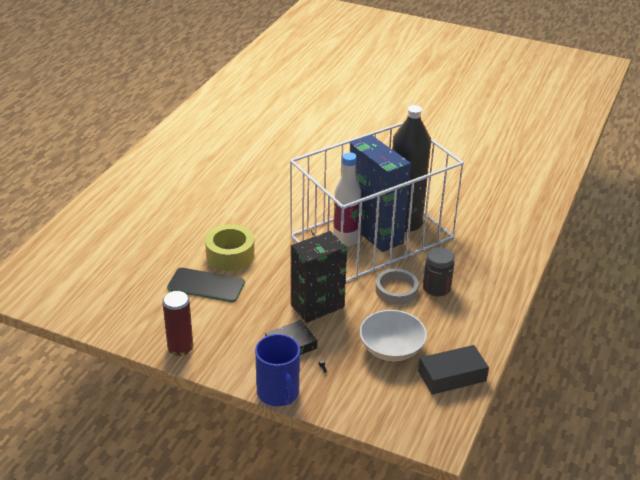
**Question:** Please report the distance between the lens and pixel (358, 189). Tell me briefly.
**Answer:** Depth: 216 cm.

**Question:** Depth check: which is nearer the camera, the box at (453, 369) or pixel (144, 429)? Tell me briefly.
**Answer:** Looks like the box at (453, 369).

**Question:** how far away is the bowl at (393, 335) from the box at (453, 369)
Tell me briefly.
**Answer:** Approximately 17 cm.

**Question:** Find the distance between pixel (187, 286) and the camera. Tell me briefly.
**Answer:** About 210 cm.

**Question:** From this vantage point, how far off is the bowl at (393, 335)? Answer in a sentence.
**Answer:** The bowl at (393, 335) sits about 200 cm away.

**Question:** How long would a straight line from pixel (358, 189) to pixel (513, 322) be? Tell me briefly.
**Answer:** 45 cm

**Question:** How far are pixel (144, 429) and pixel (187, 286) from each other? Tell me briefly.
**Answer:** approx 65 cm

